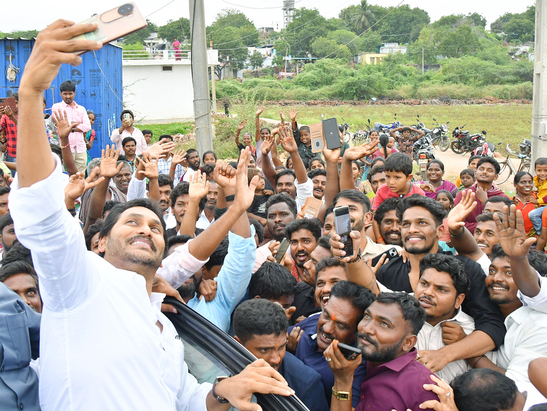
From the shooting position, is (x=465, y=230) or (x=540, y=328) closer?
(x=540, y=328)

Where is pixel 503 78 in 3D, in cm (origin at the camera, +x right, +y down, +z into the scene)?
(2209, -1222, 4647)

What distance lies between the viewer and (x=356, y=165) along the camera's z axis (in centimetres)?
707

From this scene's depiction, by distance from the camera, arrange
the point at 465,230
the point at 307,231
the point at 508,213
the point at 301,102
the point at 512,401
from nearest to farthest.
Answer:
the point at 512,401
the point at 508,213
the point at 465,230
the point at 307,231
the point at 301,102

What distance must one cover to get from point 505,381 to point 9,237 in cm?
370

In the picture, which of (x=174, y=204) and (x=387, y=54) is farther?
(x=387, y=54)

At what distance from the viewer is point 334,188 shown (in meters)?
4.84

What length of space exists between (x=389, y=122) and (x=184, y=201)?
87.9ft

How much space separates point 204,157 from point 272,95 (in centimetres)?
3675

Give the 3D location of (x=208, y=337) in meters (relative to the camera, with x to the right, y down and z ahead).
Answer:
(-0.28, 0.56, 2.04)

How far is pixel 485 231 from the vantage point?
411 cm

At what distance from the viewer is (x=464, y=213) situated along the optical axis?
3.28 m

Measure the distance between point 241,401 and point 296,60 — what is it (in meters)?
72.3

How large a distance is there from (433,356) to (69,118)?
7.77 m

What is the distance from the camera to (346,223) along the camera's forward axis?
9.08 feet

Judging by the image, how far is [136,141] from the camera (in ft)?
29.5

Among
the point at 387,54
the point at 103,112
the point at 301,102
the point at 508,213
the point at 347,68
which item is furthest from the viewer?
the point at 387,54

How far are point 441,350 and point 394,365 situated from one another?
54cm

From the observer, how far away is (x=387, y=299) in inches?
101

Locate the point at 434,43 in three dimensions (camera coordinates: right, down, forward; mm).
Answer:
(22568, -22696, 67812)

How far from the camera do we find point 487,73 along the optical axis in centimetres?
4719

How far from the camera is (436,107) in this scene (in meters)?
37.4
